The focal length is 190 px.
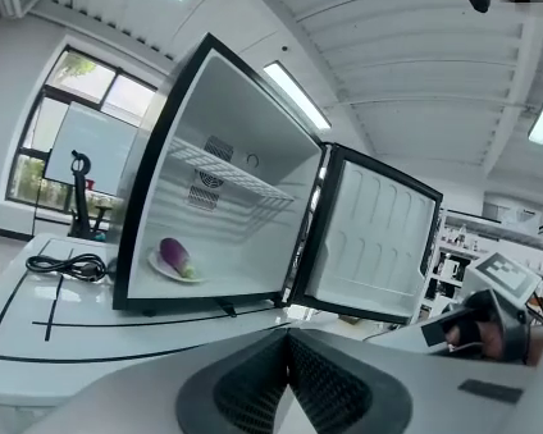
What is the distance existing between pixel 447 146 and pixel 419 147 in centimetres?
47.0

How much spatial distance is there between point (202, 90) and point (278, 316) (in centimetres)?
55.5

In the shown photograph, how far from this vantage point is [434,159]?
107.87 inches

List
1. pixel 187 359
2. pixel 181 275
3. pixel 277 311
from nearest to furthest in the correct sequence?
pixel 187 359, pixel 181 275, pixel 277 311

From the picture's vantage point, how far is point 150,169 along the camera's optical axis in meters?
0.255

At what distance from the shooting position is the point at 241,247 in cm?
65.6

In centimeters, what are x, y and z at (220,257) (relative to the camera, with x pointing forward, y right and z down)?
(61.0, -16.5, 13.2)

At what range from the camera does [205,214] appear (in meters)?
0.560

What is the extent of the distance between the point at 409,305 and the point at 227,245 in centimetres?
61.3

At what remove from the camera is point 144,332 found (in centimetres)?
25.0

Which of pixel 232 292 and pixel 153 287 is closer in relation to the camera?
pixel 153 287

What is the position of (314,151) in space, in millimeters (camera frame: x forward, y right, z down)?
(546, 123, -192)

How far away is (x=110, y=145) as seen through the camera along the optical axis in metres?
2.061

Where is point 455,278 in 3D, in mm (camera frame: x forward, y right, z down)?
(1868, 2446, 773)

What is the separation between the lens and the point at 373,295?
49.6cm

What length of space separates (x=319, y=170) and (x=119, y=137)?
2784 mm

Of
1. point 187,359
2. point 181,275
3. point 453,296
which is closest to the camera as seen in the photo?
point 187,359

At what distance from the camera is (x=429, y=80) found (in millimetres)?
1482

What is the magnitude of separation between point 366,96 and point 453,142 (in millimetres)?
1521

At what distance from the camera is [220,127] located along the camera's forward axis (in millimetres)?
504

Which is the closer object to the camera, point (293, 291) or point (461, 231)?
point (293, 291)

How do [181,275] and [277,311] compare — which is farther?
[277,311]

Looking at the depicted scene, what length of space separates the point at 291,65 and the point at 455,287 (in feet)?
11.934
